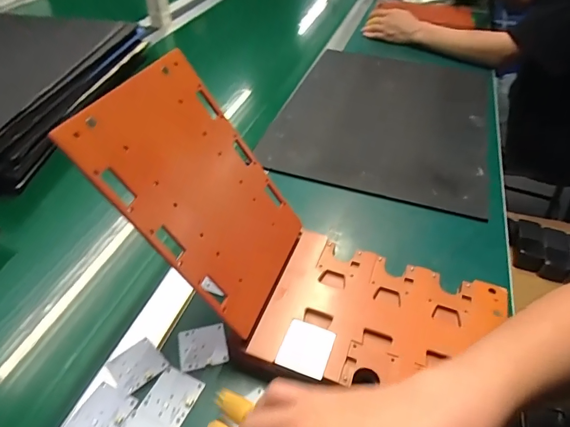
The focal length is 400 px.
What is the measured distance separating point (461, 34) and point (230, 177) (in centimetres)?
70.6

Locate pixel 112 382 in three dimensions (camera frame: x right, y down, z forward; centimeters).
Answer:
(-16.5, 16.1, 37.8)

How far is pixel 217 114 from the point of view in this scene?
0.399 m

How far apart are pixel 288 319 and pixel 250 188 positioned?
0.455 feet

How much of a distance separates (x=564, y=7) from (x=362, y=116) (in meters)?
0.435

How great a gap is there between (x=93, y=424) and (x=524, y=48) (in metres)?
1.022

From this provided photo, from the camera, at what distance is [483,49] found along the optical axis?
86.9cm

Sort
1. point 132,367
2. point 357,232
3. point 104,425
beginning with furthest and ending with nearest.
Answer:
point 357,232
point 132,367
point 104,425

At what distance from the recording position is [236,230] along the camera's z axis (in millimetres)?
384

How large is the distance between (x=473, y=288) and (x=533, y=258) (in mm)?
603

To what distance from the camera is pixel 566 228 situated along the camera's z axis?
0.979 meters

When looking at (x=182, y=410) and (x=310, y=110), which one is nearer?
(x=182, y=410)

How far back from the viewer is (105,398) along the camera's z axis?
1.204 feet

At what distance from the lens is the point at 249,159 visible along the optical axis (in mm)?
426

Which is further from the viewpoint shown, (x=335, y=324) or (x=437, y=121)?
(x=437, y=121)

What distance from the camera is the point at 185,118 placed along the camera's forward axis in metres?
0.365

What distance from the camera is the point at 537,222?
3.302 feet

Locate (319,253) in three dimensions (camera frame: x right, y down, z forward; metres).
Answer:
(0.039, 0.046, 0.452)

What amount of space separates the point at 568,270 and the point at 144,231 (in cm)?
92.0

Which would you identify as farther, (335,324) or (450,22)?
(450,22)

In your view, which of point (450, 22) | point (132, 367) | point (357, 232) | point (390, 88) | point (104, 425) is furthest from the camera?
point (450, 22)

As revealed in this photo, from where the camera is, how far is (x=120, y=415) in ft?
1.175

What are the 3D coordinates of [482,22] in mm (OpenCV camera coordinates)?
(593, -576, 1193)
